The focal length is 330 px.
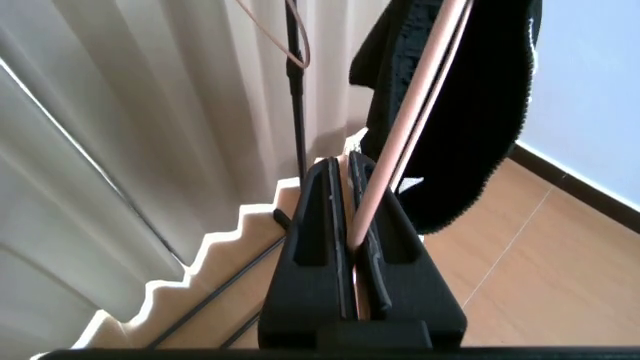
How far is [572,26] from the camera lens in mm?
1100

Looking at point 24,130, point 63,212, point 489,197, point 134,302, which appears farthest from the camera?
point 489,197

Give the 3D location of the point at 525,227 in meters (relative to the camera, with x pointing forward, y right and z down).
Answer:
(1.272, 0.824, 0.182)

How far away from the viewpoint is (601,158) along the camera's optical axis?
123.3 cm

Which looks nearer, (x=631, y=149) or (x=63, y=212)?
(x=63, y=212)

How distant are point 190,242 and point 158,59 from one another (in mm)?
647

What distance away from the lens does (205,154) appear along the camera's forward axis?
89.9cm

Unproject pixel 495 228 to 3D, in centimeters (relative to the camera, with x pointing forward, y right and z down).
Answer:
(128.0, 70.8, 18.6)

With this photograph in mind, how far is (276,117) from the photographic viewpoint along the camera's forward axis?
1001mm

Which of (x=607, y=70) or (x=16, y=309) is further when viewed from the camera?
(x=607, y=70)

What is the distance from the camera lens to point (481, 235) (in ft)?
4.145

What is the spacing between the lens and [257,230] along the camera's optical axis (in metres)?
1.295

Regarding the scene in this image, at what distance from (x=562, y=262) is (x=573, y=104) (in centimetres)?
59.4

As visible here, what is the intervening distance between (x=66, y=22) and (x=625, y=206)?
68.94 inches

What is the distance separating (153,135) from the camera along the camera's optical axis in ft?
2.478

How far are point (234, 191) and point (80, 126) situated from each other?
514 mm

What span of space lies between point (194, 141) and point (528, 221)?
1.276 meters

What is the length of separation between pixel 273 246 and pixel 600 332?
111.0 centimetres

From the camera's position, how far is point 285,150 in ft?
3.753

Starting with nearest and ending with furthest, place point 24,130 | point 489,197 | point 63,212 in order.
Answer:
point 24,130 < point 63,212 < point 489,197

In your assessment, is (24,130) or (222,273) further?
(222,273)

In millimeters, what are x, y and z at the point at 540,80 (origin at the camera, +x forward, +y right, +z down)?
(1260, 877, -396)

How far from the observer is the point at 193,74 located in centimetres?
72.6
